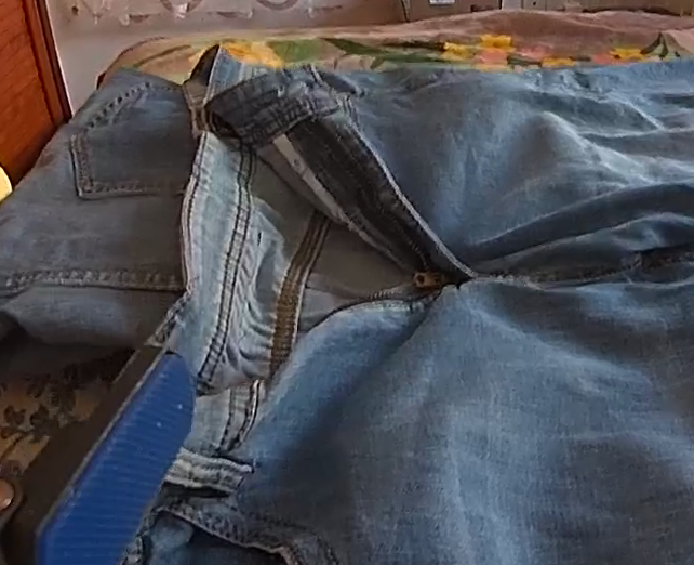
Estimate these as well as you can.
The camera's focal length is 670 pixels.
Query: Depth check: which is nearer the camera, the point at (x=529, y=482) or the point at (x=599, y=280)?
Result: the point at (x=529, y=482)
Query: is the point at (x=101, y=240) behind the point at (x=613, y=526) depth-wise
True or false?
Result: true
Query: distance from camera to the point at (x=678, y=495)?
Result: 22.0 centimetres
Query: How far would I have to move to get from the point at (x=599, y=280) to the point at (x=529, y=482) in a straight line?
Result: 12.9 centimetres
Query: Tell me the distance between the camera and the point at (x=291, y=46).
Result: 137.3 centimetres
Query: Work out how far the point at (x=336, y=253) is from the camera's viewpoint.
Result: 38.1 centimetres
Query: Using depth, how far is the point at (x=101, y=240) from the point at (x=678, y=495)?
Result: 28.4 centimetres
